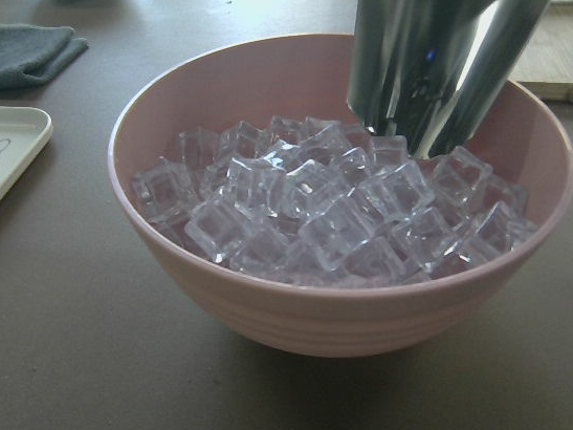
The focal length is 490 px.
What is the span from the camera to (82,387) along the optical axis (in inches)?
9.36

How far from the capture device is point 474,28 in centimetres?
20.7

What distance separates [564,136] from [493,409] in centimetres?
12.5

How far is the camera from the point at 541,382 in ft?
0.754

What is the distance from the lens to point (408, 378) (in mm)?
234

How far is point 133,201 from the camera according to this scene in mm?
205

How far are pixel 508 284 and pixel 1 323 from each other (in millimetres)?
283

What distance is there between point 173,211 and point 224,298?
0.240ft

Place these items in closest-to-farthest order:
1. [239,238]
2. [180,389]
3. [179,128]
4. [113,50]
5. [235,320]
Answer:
[235,320]
[239,238]
[180,389]
[179,128]
[113,50]

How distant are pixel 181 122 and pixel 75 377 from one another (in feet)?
0.459

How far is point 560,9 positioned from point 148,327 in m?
0.522

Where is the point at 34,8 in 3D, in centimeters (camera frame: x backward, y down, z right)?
(-61.4, -25.7, -31.5)

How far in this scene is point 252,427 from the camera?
22.0 centimetres

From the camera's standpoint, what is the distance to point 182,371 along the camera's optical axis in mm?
242

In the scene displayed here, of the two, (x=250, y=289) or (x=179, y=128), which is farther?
(x=179, y=128)

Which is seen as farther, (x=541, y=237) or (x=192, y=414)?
(x=192, y=414)

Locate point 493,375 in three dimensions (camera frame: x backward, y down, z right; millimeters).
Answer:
(-234, 78, 100)

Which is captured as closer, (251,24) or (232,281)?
(232,281)

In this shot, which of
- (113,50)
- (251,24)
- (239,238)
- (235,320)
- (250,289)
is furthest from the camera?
(251,24)

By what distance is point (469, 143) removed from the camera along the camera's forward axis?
0.829 feet

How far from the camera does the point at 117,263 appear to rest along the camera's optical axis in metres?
0.296

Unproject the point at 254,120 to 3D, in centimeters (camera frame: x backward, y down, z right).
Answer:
(-28.3, -5.5, -1.9)

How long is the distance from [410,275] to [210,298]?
80mm
